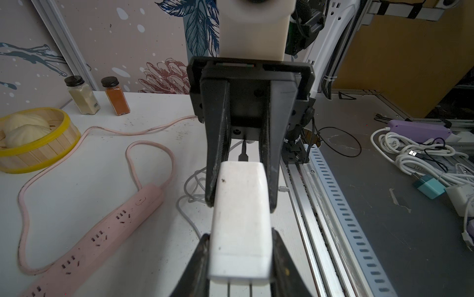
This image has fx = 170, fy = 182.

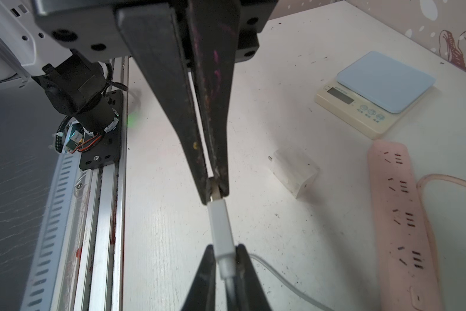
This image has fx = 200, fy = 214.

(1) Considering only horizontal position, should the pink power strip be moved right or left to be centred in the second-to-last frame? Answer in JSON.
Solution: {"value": "right"}
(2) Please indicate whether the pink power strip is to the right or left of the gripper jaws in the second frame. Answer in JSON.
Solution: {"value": "right"}
